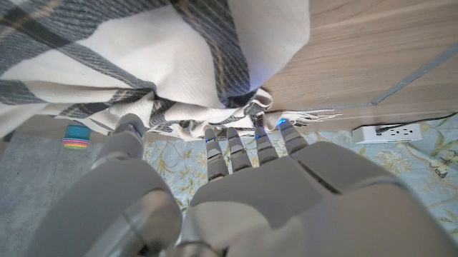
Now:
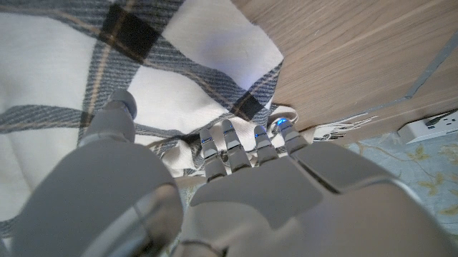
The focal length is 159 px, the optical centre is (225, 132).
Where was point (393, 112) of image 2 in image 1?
[356, 114]
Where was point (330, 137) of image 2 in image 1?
[295, 124]
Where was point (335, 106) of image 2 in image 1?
[308, 95]
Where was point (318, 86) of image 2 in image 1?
[296, 69]
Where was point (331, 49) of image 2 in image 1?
[322, 24]
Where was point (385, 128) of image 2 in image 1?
[343, 125]
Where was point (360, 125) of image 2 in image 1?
[324, 119]
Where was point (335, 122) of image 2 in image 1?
[302, 111]
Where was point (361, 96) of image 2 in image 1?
[334, 92]
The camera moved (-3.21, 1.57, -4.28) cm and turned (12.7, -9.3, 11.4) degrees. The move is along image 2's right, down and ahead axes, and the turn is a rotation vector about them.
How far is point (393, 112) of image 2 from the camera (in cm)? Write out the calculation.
In image 1: (356, 114)
Lens distortion: small
Corrected for the turn = (356, 114) rotated by (-12.7, 9.3, -11.4) degrees = (399, 117)
Disparity in x = 399 - 393 = 6 px, too small to triangulate
Estimated depth ≈ 39.5 cm
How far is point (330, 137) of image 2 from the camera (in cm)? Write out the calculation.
In image 1: (295, 124)
Lens distortion: small
Corrected for the turn = (295, 124) rotated by (-12.7, 9.3, -11.4) degrees = (329, 142)
Disparity in y = 142 - 137 = 5 px, too small to triangulate
Estimated depth ≈ 48.2 cm
